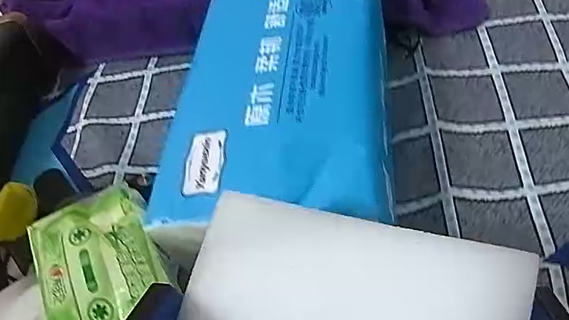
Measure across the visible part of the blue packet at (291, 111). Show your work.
Actual size ≈ 8.6 cm
Edge pixels: (173, 118), (384, 107)
Size in the image = sqrt((384 - 173)^2 + (118 - 107)^2) = 211 px
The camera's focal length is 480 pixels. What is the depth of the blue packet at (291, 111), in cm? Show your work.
Distance = focal length * actual size / size in the image = 480 * 8.6 / 211 = 19.6 cm
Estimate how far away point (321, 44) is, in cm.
19.9
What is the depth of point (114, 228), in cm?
16.6
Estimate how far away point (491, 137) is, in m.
0.23
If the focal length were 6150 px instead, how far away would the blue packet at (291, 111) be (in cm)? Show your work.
Distance = focal length * actual size / size in the image = 6150 * 8.6 / 211 = 250.7 cm
